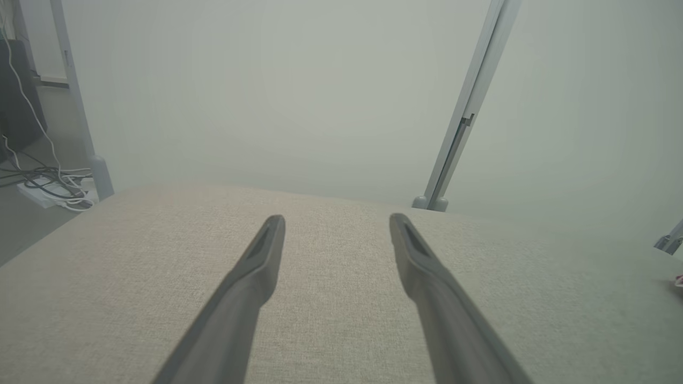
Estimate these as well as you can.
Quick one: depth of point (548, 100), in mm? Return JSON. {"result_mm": 707}
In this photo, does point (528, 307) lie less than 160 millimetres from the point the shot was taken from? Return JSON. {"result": false}
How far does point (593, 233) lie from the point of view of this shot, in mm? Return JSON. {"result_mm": 910}
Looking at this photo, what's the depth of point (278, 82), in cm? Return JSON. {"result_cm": 66}
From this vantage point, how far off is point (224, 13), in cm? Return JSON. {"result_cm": 59}
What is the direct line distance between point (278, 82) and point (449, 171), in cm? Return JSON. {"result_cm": 54}
